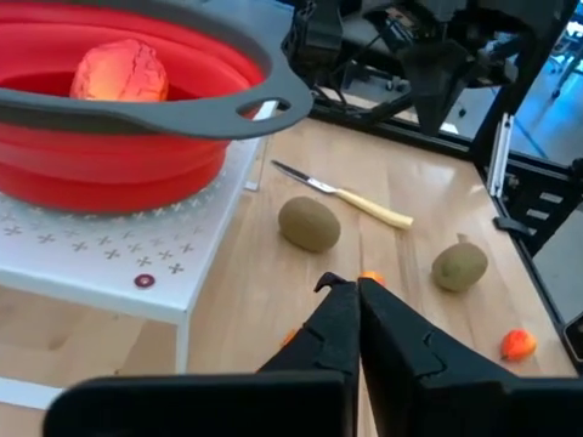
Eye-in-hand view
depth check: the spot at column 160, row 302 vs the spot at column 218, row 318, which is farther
I'd go with the spot at column 218, row 318.

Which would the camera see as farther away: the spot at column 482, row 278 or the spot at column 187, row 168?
The spot at column 482, row 278 is further away.

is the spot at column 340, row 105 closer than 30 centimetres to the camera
No.

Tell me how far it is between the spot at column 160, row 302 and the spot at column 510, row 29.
Close to 35.1 centimetres.

